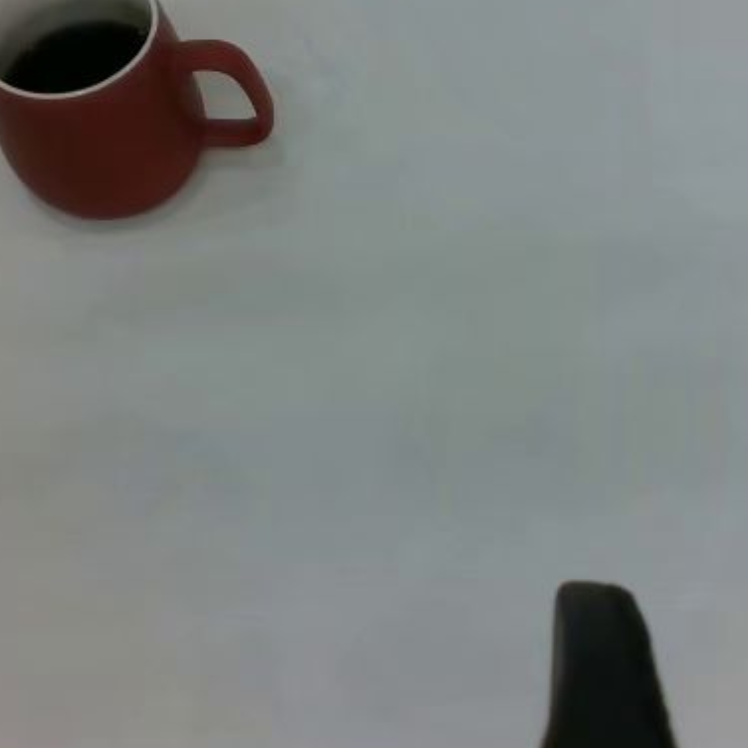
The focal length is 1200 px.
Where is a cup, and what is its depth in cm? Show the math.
Pixel: (92, 137)
Endpoints: (1, 147), (178, 37)
Apparent span = √((178 - 1)² + (147 - 37)²) = 208 px
Physical span ≈ 9.6 cm
Depth = focal length × physical span / apparent span = 1200 × 9.6 / 208 = 55.4 cm
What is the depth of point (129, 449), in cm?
51.5
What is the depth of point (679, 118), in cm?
59.8
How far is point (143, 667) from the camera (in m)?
0.470
